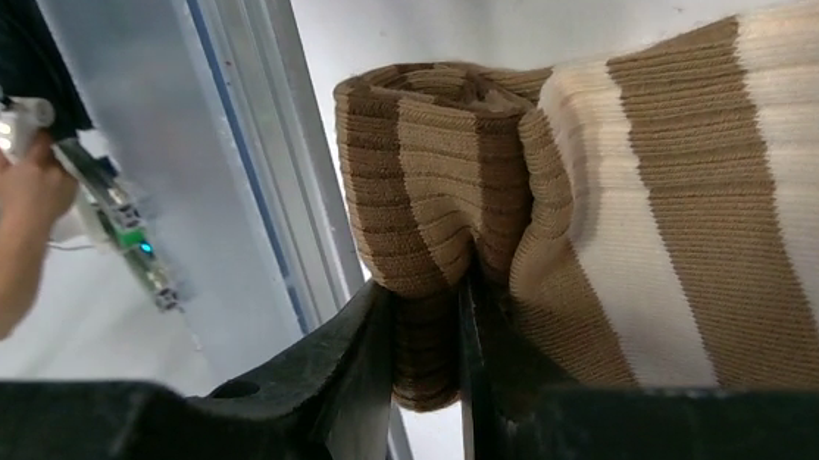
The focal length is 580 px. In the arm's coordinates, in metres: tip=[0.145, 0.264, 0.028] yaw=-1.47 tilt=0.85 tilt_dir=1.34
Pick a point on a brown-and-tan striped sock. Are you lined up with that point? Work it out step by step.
Brown-and-tan striped sock: pixel (688, 203)
Spot straight below the gripper: (484, 249)
Offset right in the picture ≈ 0.054 m
Offset up in the picture ≈ 0.048 m
Picture right, in the arm's axes = (cos(yaw), sin(yaw)) = (cos(-1.47), sin(-1.47)) = (0.101, -0.995)
Picture up, in the arm's axes = (-sin(yaw), cos(yaw)) = (0.995, 0.101)
Move = offset right * picture right + offset up * picture up = 0.054 * (0.101, -0.995) + 0.048 * (0.995, 0.101) = (0.053, -0.049) m
Goal = tip + move = (0.145, 0.264) + (0.053, -0.049) = (0.198, 0.215) m
Distance to move = sqrt(0.053^2 + (-0.049)^2) = 0.072 m
Lined up (within 0.02 m)? 0.072 >= 0.02, so no
